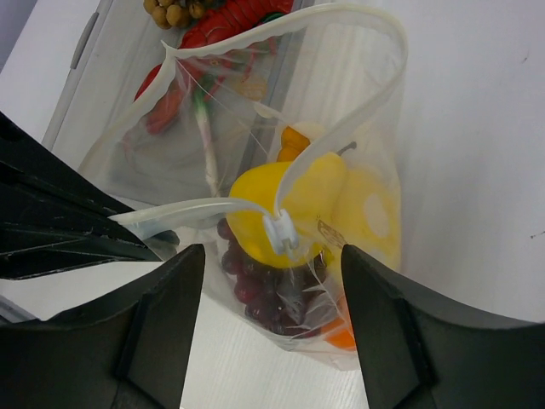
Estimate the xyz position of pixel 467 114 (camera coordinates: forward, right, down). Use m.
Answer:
(0.360, 0.208, -0.102)

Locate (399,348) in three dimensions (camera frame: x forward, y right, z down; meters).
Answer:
(0.081, 0.030, 0.035)

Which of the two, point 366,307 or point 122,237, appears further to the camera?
point 122,237

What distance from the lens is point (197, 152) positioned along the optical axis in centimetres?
45.0

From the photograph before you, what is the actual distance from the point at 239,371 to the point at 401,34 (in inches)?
17.26

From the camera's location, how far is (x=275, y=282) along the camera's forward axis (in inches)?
9.03

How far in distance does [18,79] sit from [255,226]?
69.4 cm

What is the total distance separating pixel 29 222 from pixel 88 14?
2.206ft

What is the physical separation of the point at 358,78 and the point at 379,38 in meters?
0.060

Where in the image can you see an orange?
(342, 337)

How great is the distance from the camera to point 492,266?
31.7 cm

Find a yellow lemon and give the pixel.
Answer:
(281, 201)

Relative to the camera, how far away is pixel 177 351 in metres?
0.109

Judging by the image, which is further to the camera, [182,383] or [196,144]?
[196,144]

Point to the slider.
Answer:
(281, 233)

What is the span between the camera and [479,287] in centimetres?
31.6

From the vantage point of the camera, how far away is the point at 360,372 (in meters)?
0.330

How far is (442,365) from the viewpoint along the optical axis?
0.201 feet

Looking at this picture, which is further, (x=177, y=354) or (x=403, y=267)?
(x=403, y=267)

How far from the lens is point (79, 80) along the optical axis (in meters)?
0.578
